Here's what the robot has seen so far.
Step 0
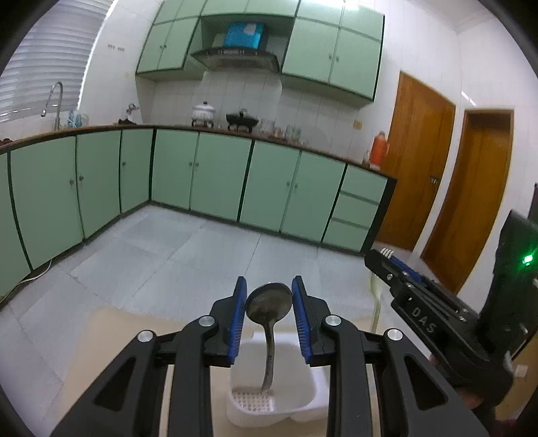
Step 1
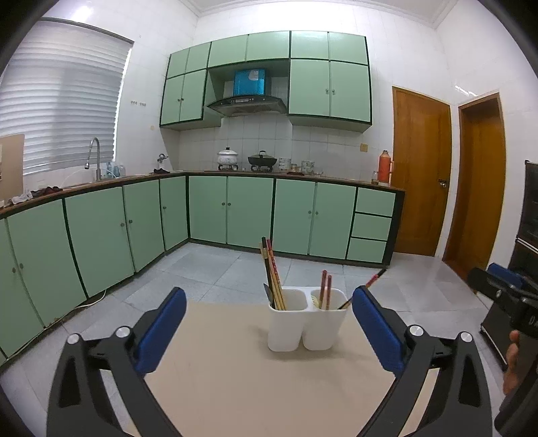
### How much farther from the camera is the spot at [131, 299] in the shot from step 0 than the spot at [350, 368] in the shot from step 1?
19.6 inches

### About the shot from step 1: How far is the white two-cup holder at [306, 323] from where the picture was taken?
Approximately 13.7 inches

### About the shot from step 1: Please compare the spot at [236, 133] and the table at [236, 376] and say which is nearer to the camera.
The table at [236, 376]

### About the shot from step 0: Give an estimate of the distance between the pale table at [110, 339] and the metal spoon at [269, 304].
Approximately 10.9 inches

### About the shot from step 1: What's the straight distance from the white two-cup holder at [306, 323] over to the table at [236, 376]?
Approximately 6.6 inches

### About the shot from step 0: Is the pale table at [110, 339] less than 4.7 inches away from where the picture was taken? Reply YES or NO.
NO

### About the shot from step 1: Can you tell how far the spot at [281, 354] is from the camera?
Approximately 14.3 inches

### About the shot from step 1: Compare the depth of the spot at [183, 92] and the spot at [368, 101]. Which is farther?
The spot at [183, 92]

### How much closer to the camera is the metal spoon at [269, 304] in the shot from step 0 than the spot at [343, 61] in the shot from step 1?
49.6 inches

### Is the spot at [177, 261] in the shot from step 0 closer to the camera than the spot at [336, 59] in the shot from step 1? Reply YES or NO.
YES

